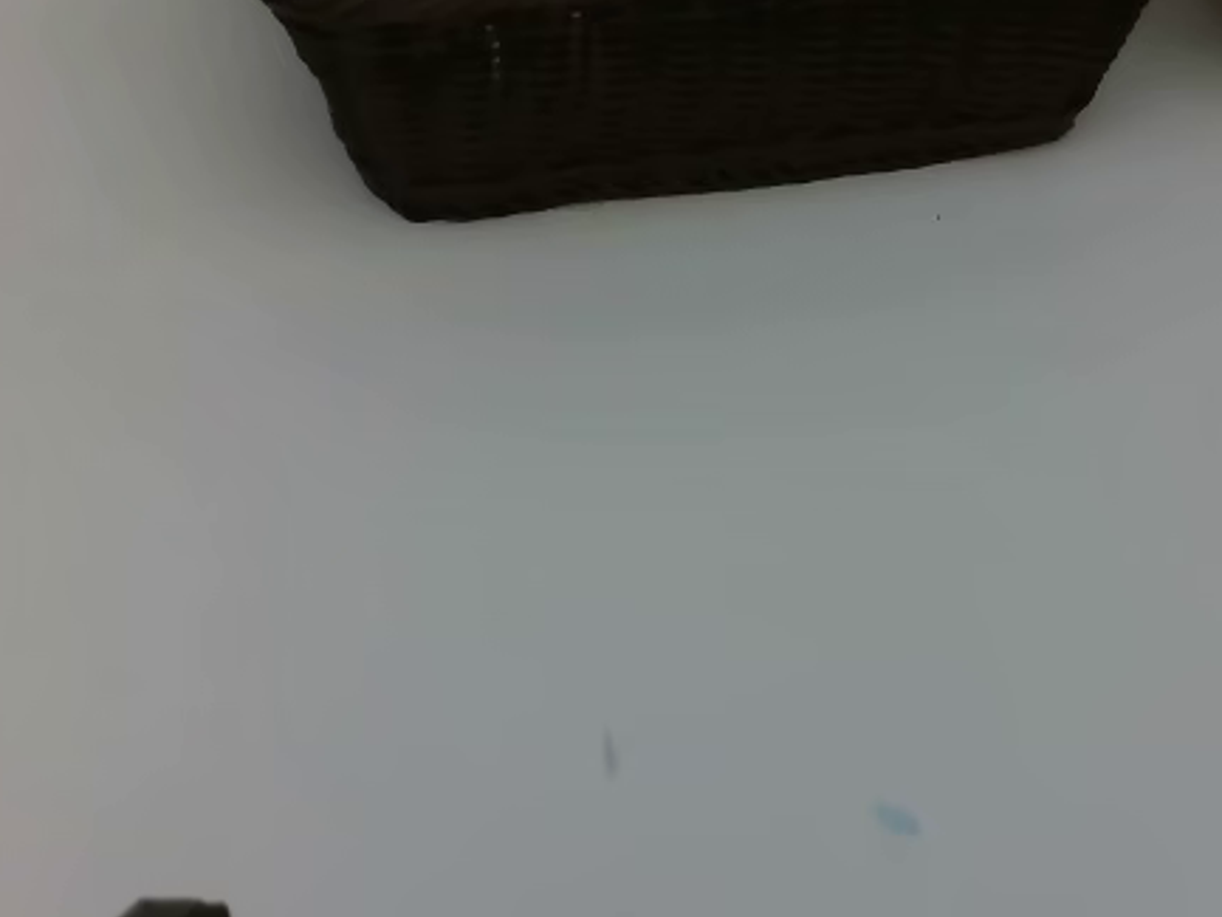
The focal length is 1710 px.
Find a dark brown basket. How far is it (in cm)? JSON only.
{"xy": [673, 66], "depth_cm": 39.2}
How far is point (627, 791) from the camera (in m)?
0.329
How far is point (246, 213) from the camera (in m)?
0.431
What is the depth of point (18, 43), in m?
0.470
